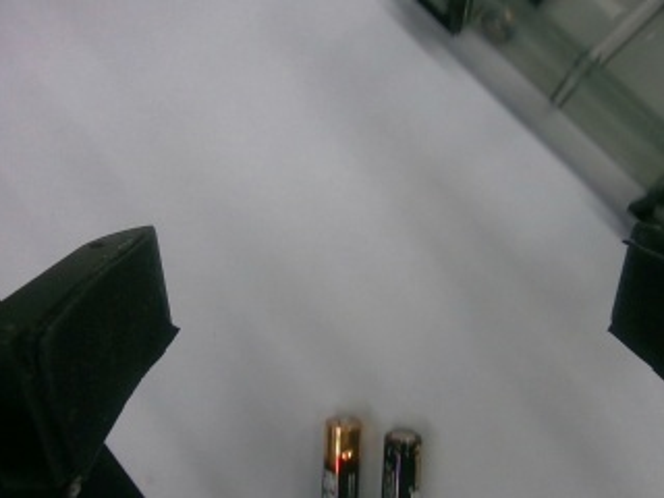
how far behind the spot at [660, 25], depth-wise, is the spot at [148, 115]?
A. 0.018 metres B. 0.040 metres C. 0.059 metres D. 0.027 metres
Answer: B
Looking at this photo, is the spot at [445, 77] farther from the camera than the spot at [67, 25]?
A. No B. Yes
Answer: A
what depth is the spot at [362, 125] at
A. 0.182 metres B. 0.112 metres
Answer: A
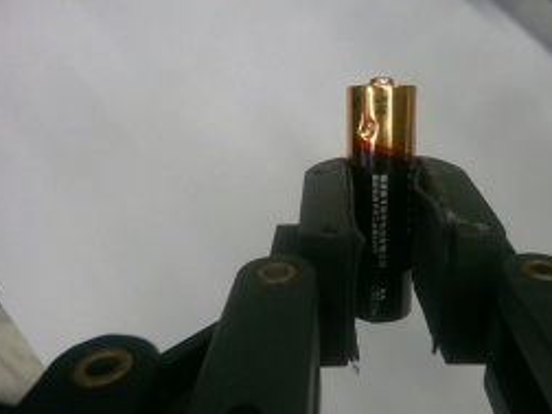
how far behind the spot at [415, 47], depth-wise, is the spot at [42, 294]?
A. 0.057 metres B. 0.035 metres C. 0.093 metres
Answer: B
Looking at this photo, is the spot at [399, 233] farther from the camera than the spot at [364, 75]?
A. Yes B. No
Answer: B
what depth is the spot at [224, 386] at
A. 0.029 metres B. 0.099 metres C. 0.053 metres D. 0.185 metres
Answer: C
